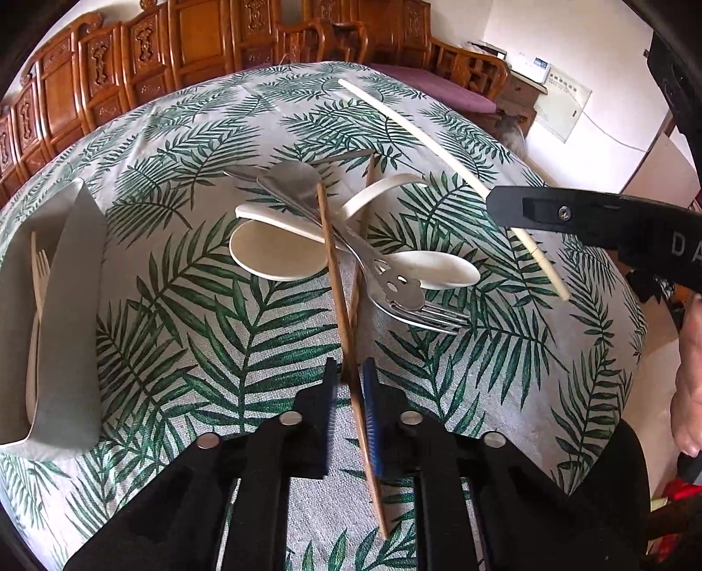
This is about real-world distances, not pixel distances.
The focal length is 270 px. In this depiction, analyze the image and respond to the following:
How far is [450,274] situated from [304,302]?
0.284 ft

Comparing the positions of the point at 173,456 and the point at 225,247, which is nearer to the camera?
the point at 173,456

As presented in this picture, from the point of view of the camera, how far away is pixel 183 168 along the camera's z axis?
0.206 meters

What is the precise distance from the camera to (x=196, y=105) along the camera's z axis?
30.3 cm

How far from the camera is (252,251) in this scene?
0.132 meters

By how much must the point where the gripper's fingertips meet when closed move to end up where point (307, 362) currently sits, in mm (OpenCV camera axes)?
(-22, -3, 2)

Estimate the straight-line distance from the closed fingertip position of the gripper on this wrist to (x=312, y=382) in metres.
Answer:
0.020

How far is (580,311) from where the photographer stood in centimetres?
17.1

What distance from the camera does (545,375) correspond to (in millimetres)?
139

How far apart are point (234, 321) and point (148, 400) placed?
0.069m

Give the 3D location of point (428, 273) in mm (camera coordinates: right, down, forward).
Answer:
(46, -15, 152)

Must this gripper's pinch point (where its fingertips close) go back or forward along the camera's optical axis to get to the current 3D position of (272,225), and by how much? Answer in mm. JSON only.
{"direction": "forward", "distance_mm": 19}

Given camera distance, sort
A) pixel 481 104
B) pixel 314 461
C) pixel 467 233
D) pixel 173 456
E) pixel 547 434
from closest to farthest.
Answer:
1. pixel 314 461
2. pixel 173 456
3. pixel 547 434
4. pixel 467 233
5. pixel 481 104

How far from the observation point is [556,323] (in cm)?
16.2

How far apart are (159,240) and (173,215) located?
26 millimetres

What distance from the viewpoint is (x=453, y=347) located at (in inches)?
5.69

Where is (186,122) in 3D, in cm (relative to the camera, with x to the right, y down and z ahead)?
(-22.9, -24.5, 26.4)

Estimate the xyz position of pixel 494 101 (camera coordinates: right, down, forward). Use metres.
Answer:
(0.634, -0.872, 0.826)

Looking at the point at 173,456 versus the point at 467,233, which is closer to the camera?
the point at 173,456

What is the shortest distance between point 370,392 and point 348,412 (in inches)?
1.39

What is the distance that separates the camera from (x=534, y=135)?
114.9cm

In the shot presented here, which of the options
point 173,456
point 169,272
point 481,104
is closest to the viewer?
point 173,456

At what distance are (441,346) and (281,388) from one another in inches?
3.48

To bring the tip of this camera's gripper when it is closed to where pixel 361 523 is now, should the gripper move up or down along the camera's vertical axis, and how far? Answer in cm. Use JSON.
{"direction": "down", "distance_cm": 6.9}

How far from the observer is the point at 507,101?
0.947 m

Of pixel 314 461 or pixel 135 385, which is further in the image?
pixel 135 385

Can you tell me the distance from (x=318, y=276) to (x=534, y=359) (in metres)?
0.149
